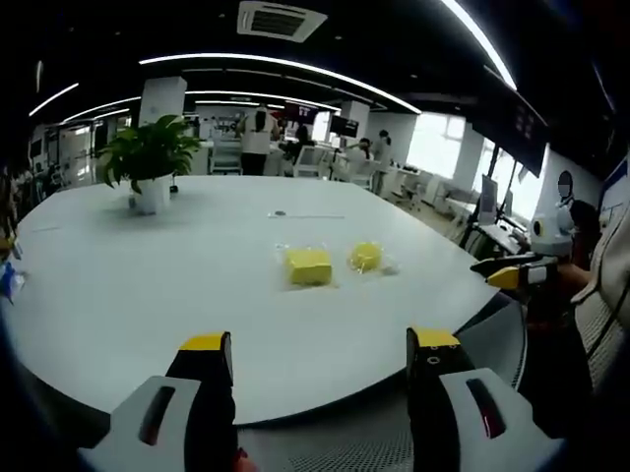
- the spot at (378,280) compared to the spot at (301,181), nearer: spot at (378,280)
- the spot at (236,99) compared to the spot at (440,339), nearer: spot at (440,339)
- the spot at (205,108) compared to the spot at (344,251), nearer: spot at (344,251)
